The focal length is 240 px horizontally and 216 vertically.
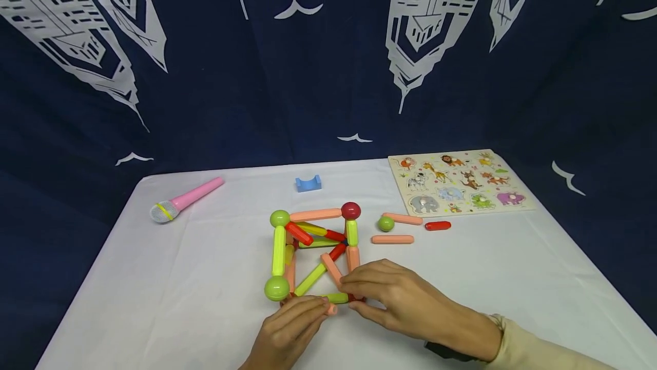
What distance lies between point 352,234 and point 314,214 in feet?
0.245

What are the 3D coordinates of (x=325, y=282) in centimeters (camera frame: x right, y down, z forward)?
(0.7, 20.8, 47.1)

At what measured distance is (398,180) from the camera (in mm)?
630

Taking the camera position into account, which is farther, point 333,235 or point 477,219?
point 477,219

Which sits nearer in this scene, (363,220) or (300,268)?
(300,268)

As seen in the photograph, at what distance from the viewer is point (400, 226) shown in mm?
544

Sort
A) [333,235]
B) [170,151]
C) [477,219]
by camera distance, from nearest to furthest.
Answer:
[333,235] < [477,219] < [170,151]

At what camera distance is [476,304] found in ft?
1.432

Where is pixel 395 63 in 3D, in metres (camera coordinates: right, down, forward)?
(0.139, -0.257, 0.462)

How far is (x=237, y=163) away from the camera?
26.64 inches

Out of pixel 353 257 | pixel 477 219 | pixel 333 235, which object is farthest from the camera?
pixel 477 219

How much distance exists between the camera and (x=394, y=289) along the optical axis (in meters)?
0.278

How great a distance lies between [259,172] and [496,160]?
64.6cm

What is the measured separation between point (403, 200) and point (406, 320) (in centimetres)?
35.3

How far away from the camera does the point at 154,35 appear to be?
36.8 centimetres

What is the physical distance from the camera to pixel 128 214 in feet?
1.941

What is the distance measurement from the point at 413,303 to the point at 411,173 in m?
0.435

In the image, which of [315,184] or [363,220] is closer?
[363,220]

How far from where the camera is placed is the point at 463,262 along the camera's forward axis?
1.581ft

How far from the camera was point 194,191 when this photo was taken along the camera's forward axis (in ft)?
1.955

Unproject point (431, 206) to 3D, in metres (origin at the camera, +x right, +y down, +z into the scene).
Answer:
(0.257, 0.055, 0.573)

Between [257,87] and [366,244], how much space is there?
0.416m

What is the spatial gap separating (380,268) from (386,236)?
7.87 inches
